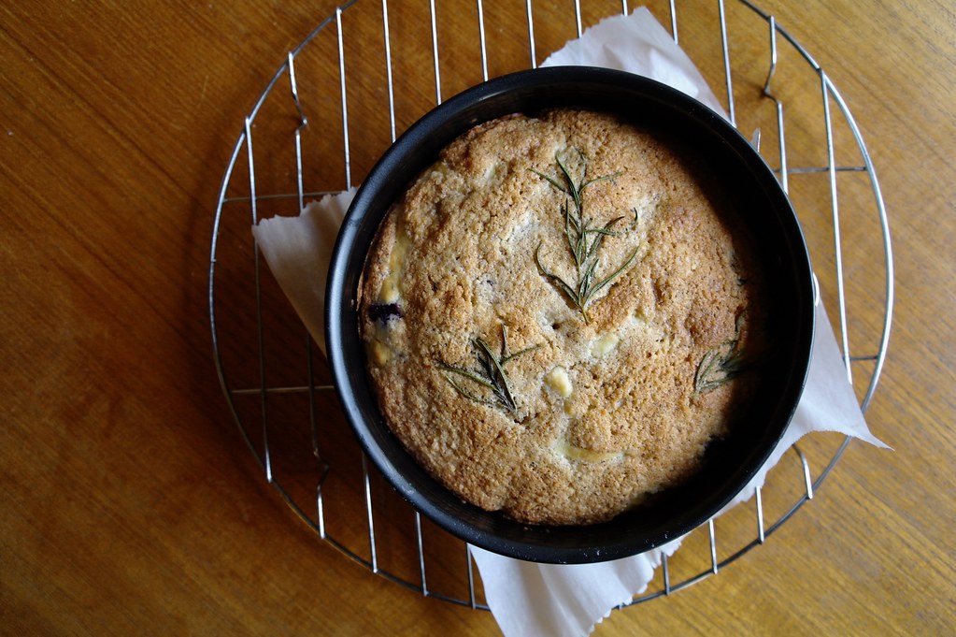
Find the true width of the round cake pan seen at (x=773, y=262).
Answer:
20.9 centimeters
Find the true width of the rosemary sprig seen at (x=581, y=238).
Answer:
4.3 centimeters
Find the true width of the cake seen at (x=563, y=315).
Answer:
17.7 centimeters
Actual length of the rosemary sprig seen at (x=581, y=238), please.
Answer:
7.2 centimeters
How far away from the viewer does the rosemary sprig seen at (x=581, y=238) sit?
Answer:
42.1 centimeters
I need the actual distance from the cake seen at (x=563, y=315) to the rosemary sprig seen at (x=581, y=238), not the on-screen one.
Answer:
3.4 centimeters
